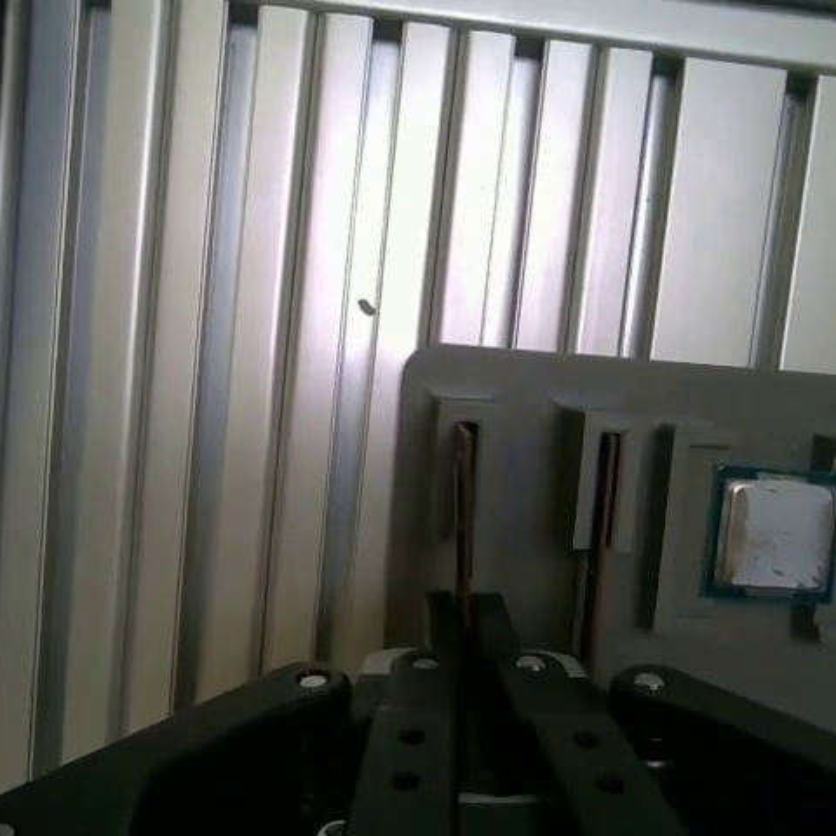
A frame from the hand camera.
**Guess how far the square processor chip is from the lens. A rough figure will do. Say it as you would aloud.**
seven inches

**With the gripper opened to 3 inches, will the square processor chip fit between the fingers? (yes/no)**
yes

